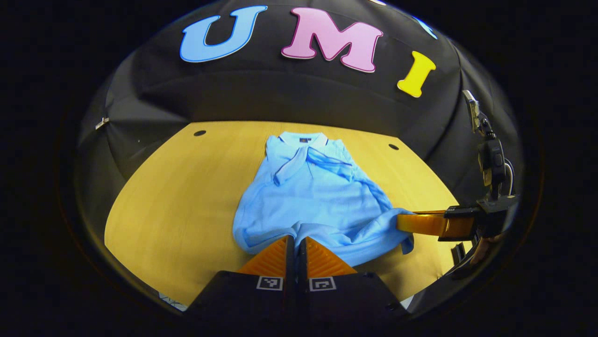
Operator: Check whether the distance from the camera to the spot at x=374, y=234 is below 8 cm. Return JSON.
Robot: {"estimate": false}
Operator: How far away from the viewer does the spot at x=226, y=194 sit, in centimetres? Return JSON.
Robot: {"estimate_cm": 28.5}
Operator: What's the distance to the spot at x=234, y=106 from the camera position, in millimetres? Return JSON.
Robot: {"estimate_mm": 526}
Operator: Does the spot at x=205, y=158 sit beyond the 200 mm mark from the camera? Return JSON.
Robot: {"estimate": true}
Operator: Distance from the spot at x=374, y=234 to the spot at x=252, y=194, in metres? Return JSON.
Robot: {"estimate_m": 0.230}
